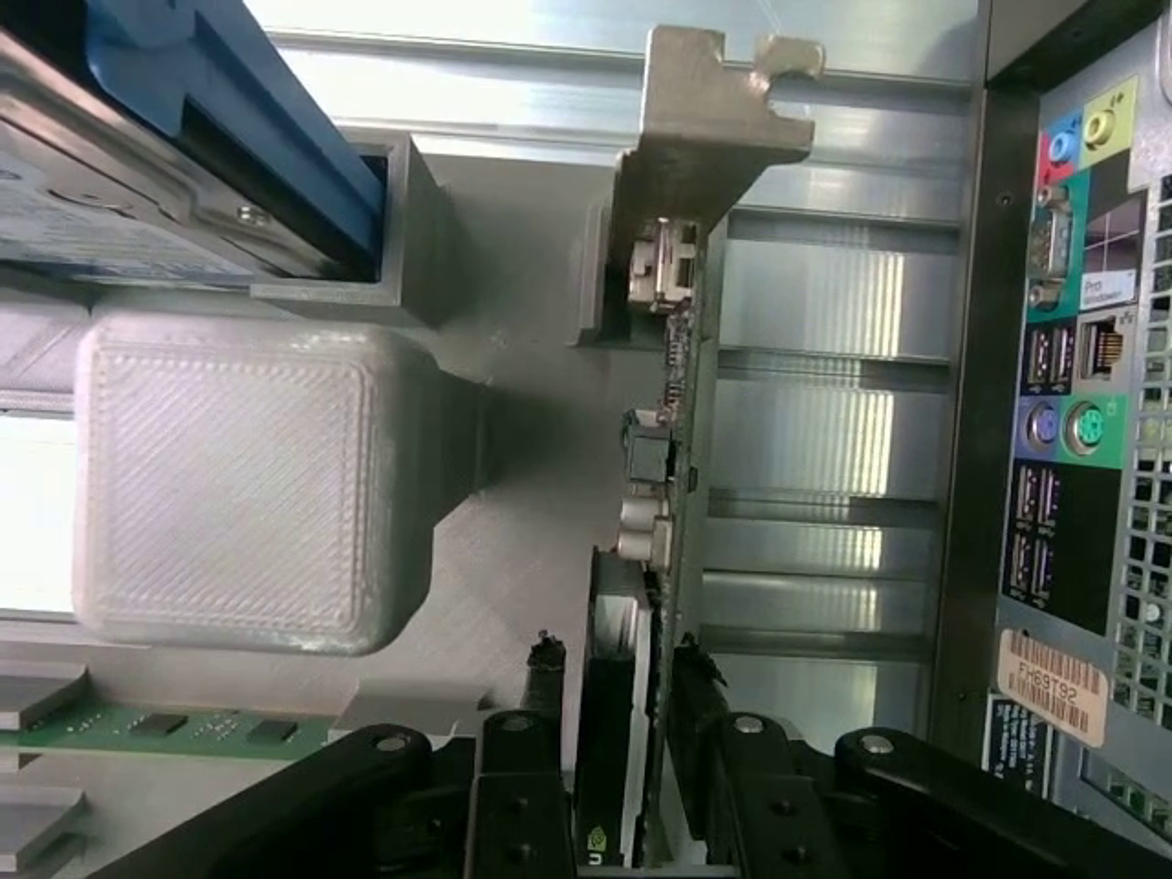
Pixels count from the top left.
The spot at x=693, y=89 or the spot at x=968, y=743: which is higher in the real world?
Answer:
spot at x=693, y=89
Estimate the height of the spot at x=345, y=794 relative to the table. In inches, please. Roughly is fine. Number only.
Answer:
4
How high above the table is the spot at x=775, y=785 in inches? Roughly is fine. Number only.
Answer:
5
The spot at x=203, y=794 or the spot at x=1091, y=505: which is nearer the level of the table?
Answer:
spot at x=203, y=794
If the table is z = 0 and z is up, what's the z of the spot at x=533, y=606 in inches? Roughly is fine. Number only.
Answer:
0
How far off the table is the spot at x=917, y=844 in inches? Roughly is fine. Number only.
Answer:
5
